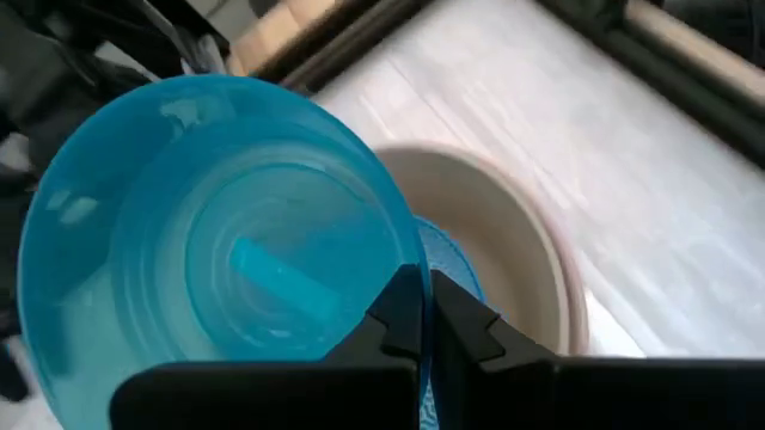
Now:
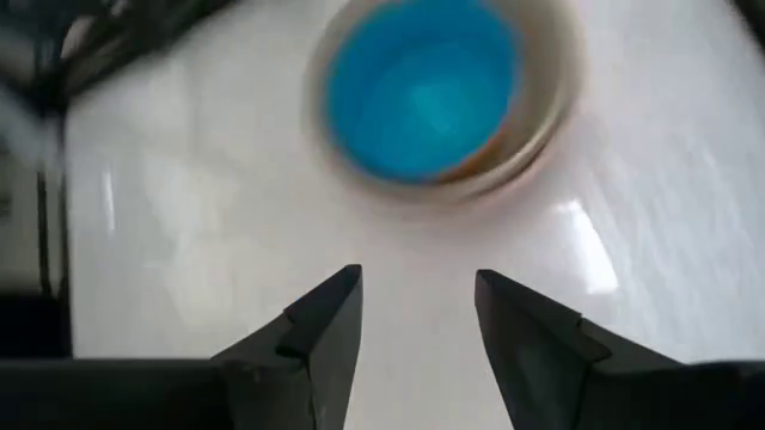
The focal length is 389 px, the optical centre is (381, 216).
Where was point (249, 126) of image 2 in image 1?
hidden
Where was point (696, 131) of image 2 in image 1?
[759, 280]
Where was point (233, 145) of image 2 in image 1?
hidden
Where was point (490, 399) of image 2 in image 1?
out of view
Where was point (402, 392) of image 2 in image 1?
out of view
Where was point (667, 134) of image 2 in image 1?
[721, 287]
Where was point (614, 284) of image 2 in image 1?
out of view
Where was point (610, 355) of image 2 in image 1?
on the gripper
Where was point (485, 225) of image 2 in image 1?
out of view
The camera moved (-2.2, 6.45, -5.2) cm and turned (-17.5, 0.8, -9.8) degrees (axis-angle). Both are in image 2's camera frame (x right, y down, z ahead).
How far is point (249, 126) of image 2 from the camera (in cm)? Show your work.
Same point in image 1: hidden, so can't triangulate
Depth ≈ 42.7 cm
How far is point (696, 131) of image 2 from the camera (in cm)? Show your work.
Same point in image 1: (759, 280)
Lens distortion: small
Without the rotation = (759, 280) rotated by (17.5, -0.8, 9.8) degrees = (733, 222)
Shift in y = 222 - 131 = 91 px
Pixels from centre = 222 - 216 = 6 px
Depth = (focal length × move down - pixels from centre × move ahead) / shift = (389 × 6.45 - 6 × (-5.2)) / 91 = (2509.05 - (-31.2)) / 91 = 2540.25 / 91 = 27.9 cm
